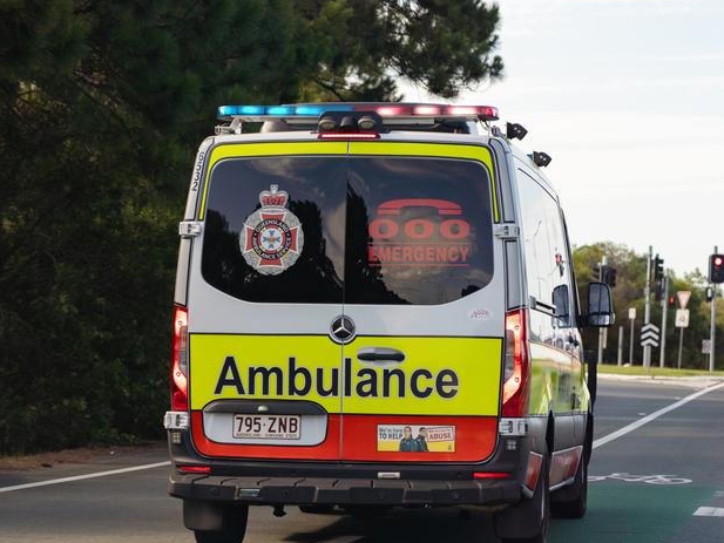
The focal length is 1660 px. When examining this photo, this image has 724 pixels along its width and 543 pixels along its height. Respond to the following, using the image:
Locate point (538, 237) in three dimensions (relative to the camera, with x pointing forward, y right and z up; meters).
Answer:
(10.50, 1.11, 0.22)

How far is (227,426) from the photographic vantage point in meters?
9.36

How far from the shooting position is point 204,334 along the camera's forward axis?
9.43 m

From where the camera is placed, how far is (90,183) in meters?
22.2

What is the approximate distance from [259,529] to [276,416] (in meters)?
2.44

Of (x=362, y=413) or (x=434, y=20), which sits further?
(x=434, y=20)

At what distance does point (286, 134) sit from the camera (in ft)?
31.4

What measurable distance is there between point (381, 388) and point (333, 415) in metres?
0.31

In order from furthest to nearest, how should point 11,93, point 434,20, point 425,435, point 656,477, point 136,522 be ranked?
point 434,20, point 11,93, point 656,477, point 136,522, point 425,435

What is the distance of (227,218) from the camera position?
9.55 meters

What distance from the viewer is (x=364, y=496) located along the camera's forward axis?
29.9 feet

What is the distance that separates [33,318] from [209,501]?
47.5 ft

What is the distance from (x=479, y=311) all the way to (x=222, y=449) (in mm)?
1643

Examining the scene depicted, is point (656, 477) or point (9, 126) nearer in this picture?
point (656, 477)

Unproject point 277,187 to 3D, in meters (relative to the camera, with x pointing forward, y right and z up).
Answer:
(9.51, -0.48, 0.48)

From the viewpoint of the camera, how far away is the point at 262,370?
9.35 m

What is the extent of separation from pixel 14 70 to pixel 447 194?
7707 mm

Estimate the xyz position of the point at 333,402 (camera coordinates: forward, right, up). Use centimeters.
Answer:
(928, -16, -73)

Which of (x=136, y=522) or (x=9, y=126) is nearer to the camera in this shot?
(x=136, y=522)

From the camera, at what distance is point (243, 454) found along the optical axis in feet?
30.6

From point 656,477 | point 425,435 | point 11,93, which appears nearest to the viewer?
point 425,435

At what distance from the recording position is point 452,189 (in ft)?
30.6

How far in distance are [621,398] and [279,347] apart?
30468mm
